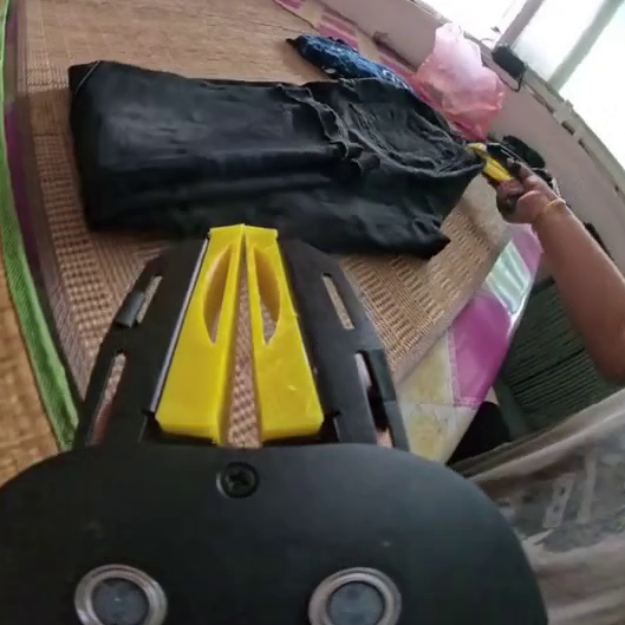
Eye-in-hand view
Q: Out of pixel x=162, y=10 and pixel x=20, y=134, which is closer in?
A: pixel x=20, y=134
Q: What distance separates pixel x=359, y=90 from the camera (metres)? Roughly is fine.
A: about 0.59 m
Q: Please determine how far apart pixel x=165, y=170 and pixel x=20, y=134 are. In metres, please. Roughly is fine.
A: about 0.19 m
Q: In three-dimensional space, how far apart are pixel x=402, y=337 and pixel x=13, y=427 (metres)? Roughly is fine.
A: about 0.39 m
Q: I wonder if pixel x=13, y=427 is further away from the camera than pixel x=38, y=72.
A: nope
